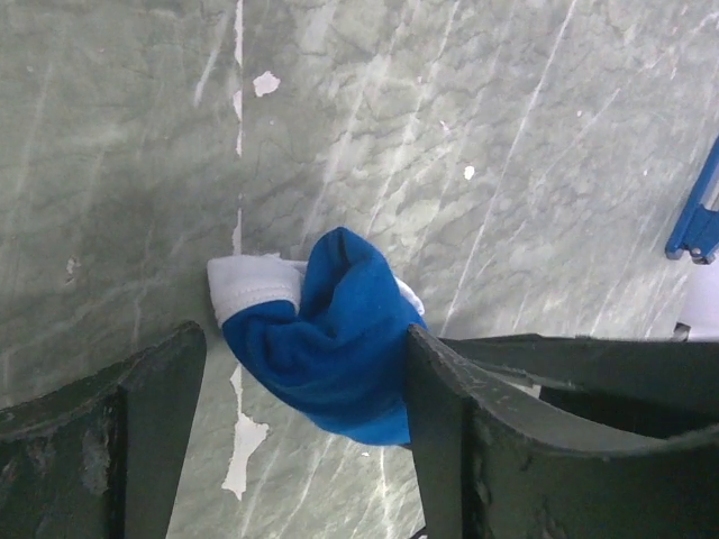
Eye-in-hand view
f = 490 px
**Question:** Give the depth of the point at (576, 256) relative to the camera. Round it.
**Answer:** 34 centimeters

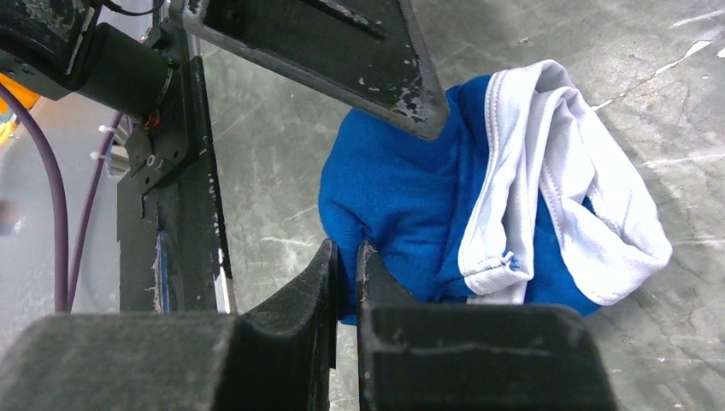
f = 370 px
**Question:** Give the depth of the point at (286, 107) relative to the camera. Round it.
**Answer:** 25 centimeters

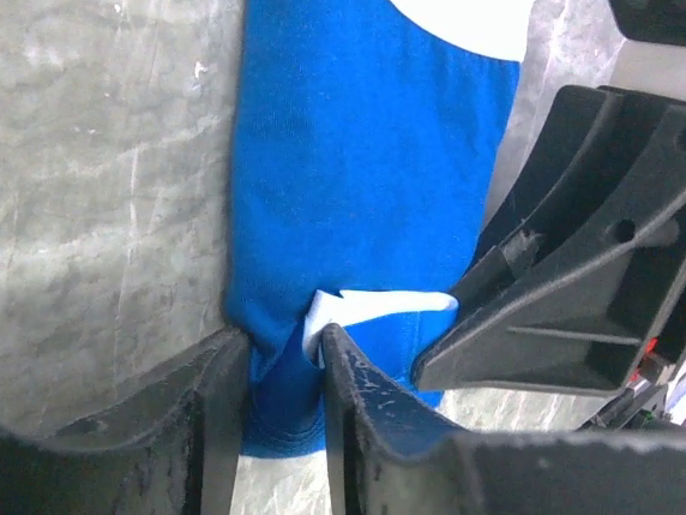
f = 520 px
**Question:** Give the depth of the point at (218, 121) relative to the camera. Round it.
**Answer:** 13 centimeters

